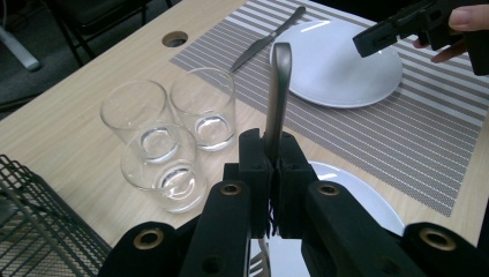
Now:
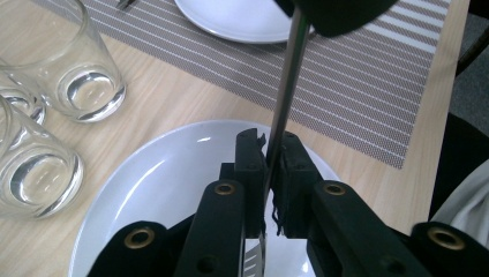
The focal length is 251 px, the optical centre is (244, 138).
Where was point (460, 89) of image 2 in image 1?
out of view
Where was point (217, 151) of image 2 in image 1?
hidden
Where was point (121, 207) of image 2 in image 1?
hidden
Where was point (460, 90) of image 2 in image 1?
out of view
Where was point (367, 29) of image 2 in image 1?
[421, 102]
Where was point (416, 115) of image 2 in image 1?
[464, 176]
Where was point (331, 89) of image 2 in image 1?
[390, 147]
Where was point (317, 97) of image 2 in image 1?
[379, 152]
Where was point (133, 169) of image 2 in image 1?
hidden
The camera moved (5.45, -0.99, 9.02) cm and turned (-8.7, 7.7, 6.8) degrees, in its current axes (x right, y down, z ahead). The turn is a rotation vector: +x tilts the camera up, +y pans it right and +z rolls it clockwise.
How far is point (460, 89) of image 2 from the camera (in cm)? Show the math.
Same point in image 1: out of view, so can't triangulate
Depth ≈ 103.7 cm
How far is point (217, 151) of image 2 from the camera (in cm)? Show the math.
Same point in image 1: hidden, so can't triangulate
Depth ≈ 21.1 cm
